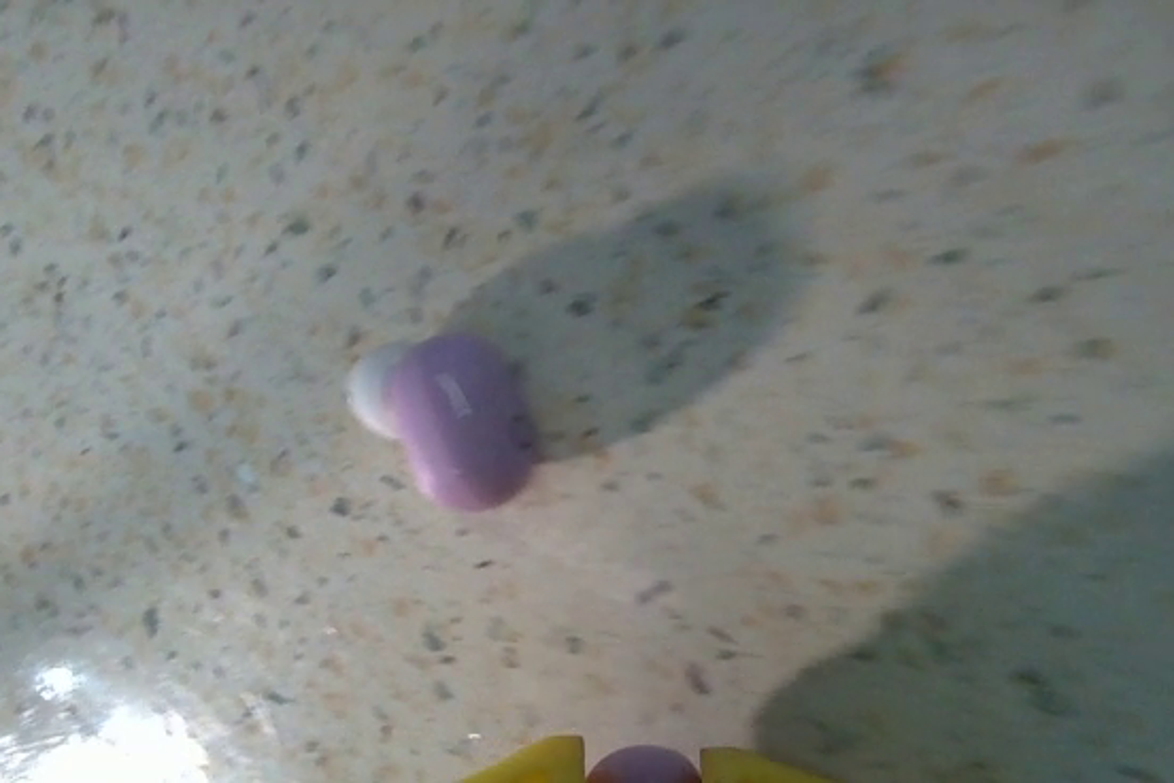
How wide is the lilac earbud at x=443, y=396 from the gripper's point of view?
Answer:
0.016 m
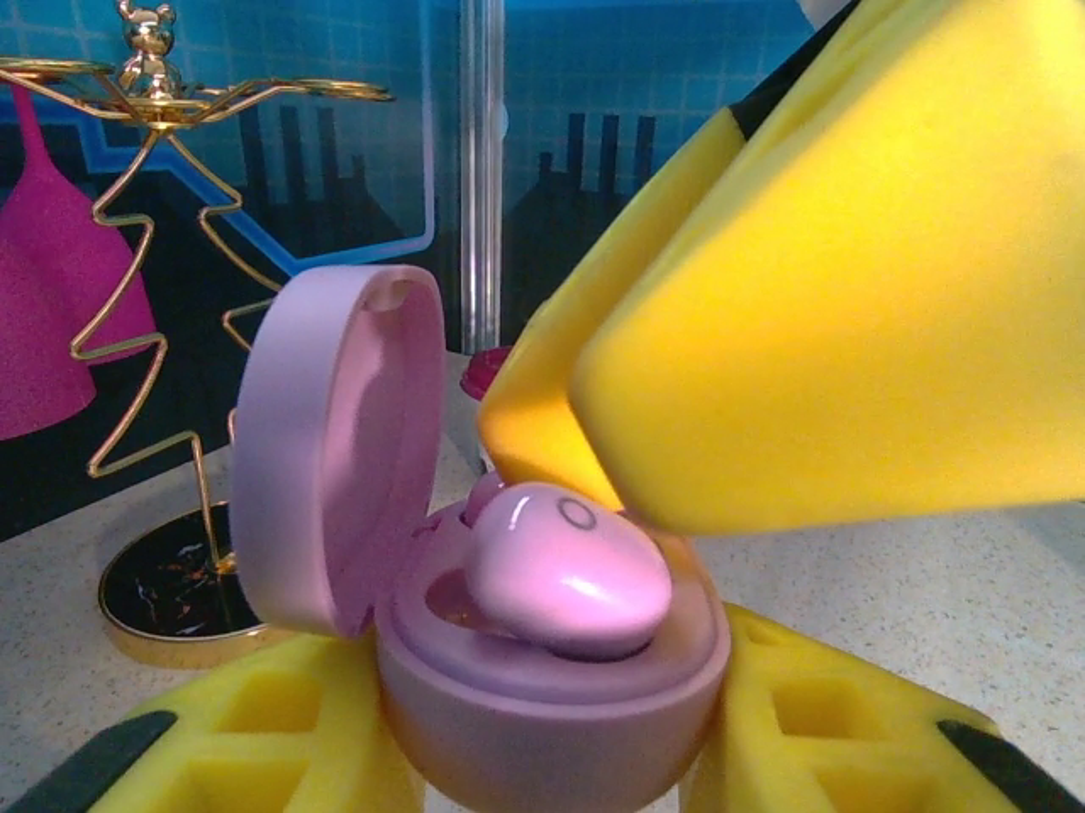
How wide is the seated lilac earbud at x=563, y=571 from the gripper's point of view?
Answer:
0.020 m
